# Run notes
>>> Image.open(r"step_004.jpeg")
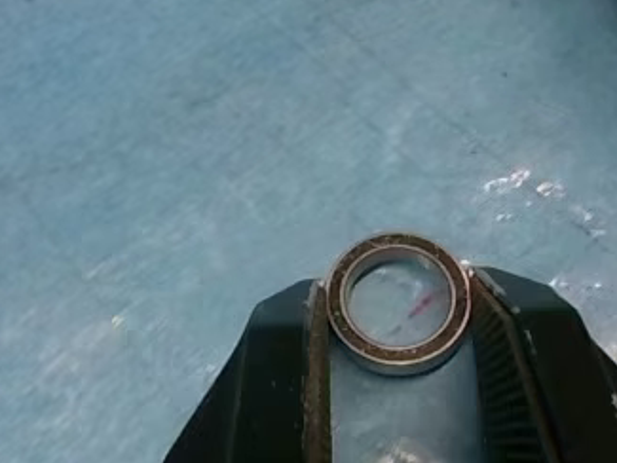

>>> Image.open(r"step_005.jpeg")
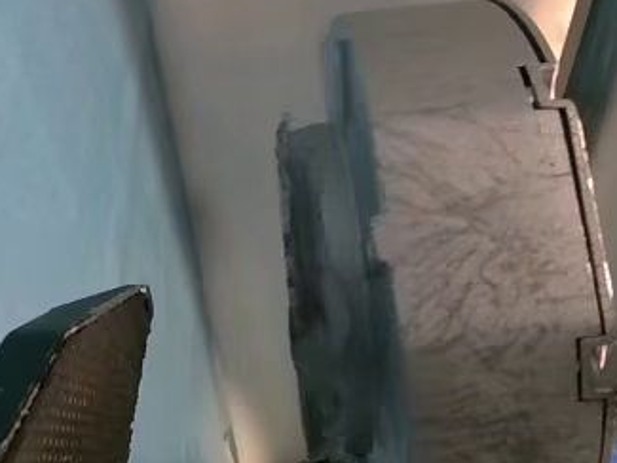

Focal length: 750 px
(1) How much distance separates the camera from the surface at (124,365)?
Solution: Somewhere near 10.0 cm.
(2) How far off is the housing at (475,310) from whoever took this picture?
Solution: That's 9.0 cm.
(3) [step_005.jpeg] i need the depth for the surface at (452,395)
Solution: The depth is 9.1 cm.
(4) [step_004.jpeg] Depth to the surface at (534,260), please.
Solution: 11.2 cm from the camera.
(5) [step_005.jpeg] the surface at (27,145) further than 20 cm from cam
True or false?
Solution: true
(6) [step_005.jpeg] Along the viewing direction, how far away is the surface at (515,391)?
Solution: Maybe 9.2 cm.
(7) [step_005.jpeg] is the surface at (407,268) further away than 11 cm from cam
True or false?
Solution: false
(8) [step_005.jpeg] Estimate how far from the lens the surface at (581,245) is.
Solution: 9.2 cm or so.
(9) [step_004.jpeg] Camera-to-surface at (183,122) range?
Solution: The surface at (183,122) sits about 12.8 cm away.
